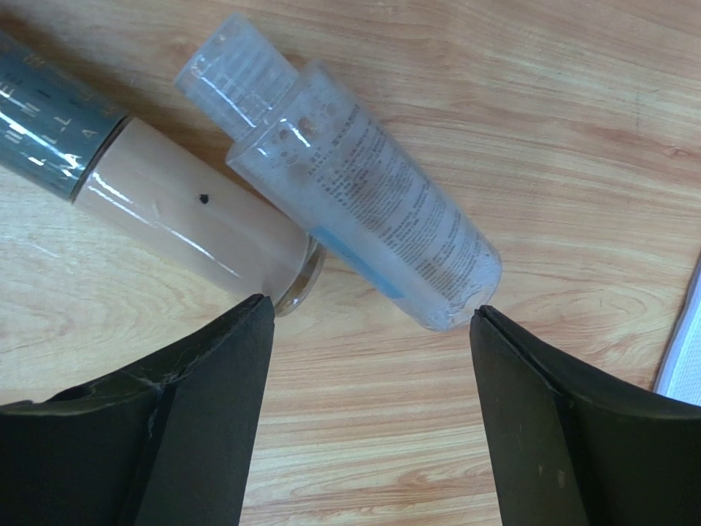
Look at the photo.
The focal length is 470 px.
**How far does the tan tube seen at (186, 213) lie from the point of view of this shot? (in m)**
0.137

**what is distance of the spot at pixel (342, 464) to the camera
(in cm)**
22.4

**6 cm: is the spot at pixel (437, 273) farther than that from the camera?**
yes

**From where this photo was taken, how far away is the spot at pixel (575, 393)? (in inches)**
3.0

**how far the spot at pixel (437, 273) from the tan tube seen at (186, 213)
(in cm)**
7.9

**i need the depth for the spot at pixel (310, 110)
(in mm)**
127

